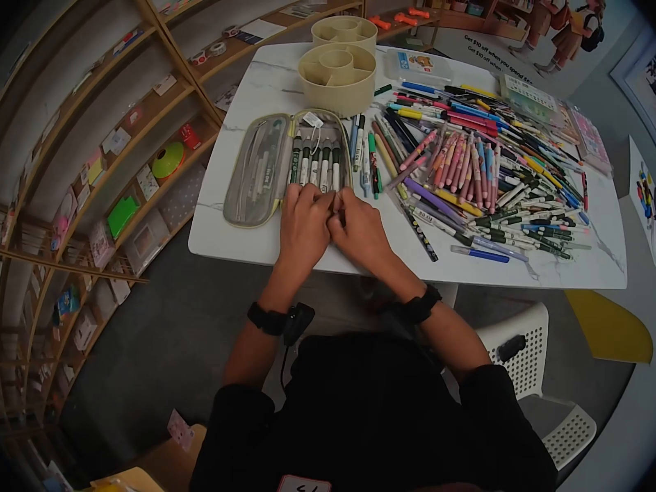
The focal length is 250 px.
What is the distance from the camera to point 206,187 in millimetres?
441

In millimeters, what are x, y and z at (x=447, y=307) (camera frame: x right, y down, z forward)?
(164, 85, 311)

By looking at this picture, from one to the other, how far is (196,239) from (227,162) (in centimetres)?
16.0

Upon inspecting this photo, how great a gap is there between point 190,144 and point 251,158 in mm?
642

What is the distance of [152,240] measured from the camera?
1089 mm

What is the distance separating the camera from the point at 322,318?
512 mm

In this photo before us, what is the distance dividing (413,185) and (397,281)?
0.174 metres

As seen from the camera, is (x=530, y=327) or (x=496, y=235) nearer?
(x=496, y=235)

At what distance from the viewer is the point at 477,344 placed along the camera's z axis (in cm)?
29.6

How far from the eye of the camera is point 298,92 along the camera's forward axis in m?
0.489

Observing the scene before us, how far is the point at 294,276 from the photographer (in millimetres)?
340

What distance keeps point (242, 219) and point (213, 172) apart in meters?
0.133

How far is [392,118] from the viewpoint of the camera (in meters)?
0.437

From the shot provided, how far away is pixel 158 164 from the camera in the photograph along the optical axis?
33.58 inches

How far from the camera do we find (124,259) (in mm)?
1056

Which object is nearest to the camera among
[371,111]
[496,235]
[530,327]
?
[496,235]

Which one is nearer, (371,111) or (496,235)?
(496,235)

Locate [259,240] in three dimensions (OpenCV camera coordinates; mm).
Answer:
(-115, -9, 411)

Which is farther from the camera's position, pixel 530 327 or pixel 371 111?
pixel 530 327

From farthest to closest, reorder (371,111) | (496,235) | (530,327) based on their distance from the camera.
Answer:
(530,327) > (371,111) > (496,235)

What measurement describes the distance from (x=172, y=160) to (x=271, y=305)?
0.884 meters

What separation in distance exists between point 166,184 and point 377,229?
35.73 inches

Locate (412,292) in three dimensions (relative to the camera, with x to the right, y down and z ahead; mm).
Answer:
(114, 63, 323)
